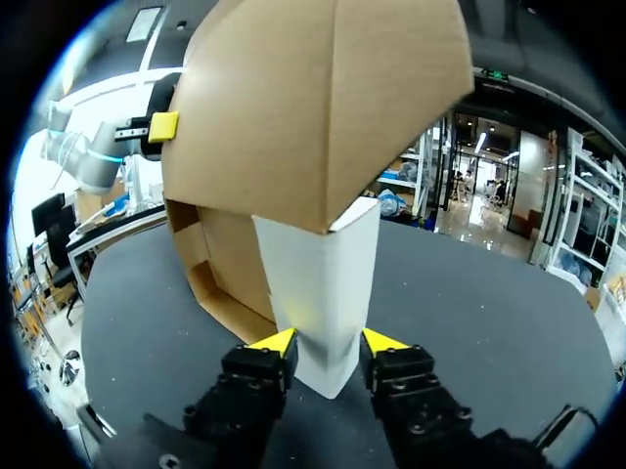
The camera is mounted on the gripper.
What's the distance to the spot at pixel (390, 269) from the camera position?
Its depth is about 0.313 m.
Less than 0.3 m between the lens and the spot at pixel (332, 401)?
yes
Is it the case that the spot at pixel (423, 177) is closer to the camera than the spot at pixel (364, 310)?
no
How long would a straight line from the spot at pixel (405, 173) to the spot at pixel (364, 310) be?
Around 2.586 m, point to point.
